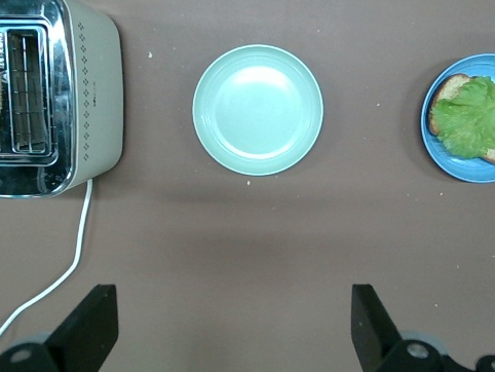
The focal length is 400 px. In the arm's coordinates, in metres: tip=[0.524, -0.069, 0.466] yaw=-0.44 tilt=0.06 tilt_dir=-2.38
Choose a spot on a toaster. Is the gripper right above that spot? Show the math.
Toaster: at (55, 45)
Spot straight below the gripper: (261, 138)
Gap right in the picture ≈ -0.224 m
Gap up in the picture ≈ 0.132 m
Picture right, in the arm's axes = (cos(yaw), sin(yaw)) = (cos(-0.44), sin(-0.44)) = (0.905, -0.426)
Picture up, in the arm's axes = (-sin(yaw), cos(yaw)) = (0.426, 0.905)
Move = gap right × picture right + gap up × picture up = -0.224 × (0.905, -0.426) + 0.132 × (0.426, 0.905) = (-0.146, 0.215) m
Goal = tip + move = (0.524, -0.069) + (-0.146, 0.215) = (0.378, 0.146) m
Distance to move = √((-0.146)² + 0.215²) = 0.260 m
Lined up (within 0.02 m)? 0.260 ≥ 0.02, so no
